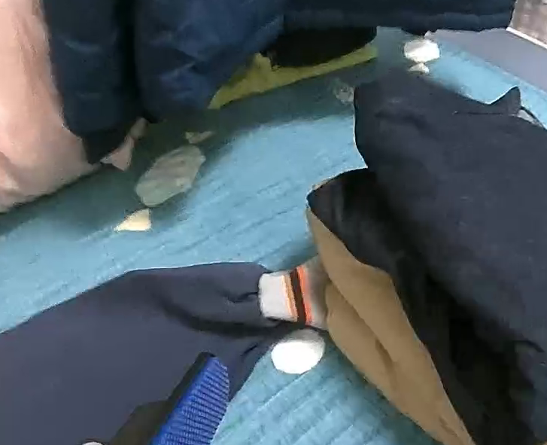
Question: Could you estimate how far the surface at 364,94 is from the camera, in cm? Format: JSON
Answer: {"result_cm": 29.4}

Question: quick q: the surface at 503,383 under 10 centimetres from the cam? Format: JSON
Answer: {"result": false}

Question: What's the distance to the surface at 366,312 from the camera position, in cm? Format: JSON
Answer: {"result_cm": 29.8}

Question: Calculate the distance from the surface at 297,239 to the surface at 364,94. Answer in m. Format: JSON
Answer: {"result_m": 0.178}

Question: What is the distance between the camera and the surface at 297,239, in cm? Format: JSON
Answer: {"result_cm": 43.7}

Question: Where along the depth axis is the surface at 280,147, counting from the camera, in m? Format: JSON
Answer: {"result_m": 0.546}

